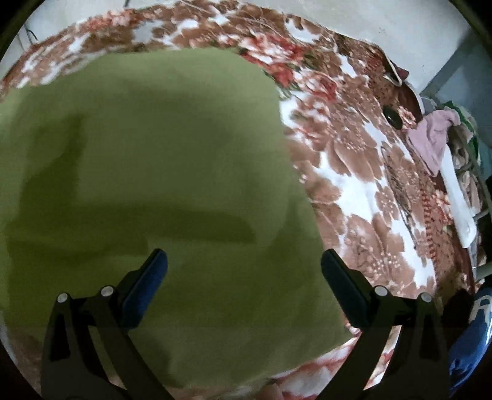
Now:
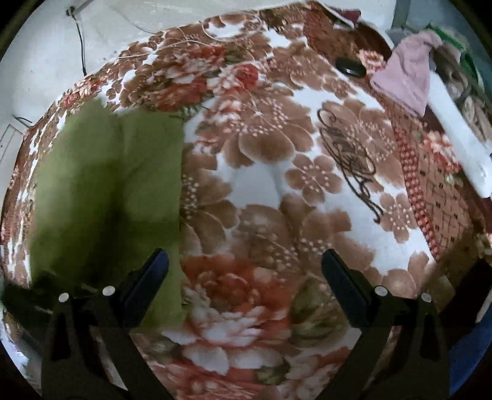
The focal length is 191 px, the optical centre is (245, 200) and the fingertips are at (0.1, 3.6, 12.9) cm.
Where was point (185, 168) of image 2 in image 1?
[287, 152]
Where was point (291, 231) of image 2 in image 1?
[379, 246]
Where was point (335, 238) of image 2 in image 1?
[399, 256]
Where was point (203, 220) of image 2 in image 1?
[319, 220]
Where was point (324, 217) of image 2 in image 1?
[394, 238]
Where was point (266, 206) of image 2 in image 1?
[364, 219]
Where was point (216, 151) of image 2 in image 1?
[319, 148]
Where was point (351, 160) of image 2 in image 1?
[400, 196]
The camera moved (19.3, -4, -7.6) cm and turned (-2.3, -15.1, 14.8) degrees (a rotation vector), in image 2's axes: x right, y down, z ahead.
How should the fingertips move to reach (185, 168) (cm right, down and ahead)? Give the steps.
Match in image 1: (287, 152)
Lens distortion: small
Corrected for the turn = (287, 152) rotated by (2.3, 15.1, -14.8) degrees = (328, 122)
Parallax in x = 328 - 185 = 143 px
Pixels from centre = 328 - 245 = 83 px
Depth = (focal length * move right - pixels from centre * move ahead) / parallax = (191 * 19.3 - 83 * (-7.6)) / 143 = (3686.3 - (-630.8)) / 143 = 4317.1 / 143 = 30.2 cm
Right of the camera ~ -9.9 cm
Down from the camera ~ -5.3 cm
From the fingertips = (right, down, depth) - fingertips = (-9.9, -5.3, 30.2) - (0.1, 3.6, 12.9) = (-10.0, -8.9, 17.3) cm
Would closing now pinch that exact spot? no
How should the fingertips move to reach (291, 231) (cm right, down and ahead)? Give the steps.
Match in image 1: (379, 246)
Lens distortion: too large to triangulate
Depth by eye ~ 23.6 cm
Right of the camera ~ 5.8 cm
Down from the camera ~ 4.0 cm
From the fingertips = (right, down, depth) - fingertips = (5.8, 4.0, 23.6) - (0.1, 3.6, 12.9) = (5.7, 0.4, 10.7) cm
Would closing now pinch that exact spot? no
